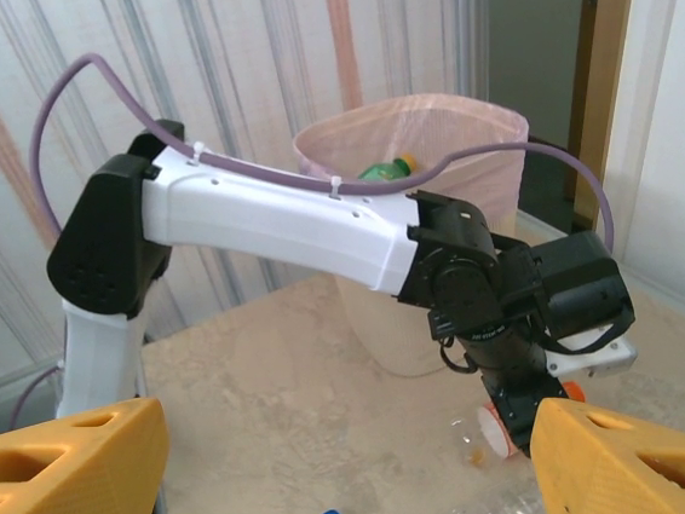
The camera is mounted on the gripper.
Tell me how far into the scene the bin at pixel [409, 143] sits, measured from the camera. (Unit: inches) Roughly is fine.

Looks like 28 inches.

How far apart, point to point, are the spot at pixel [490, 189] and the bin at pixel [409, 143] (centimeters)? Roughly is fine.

Roughly 23 centimeters.

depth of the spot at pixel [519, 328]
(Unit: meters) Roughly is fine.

The camera is 0.35 meters from the spot at pixel [519, 328].

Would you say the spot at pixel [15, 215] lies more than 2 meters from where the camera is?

No

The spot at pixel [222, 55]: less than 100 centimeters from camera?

Yes

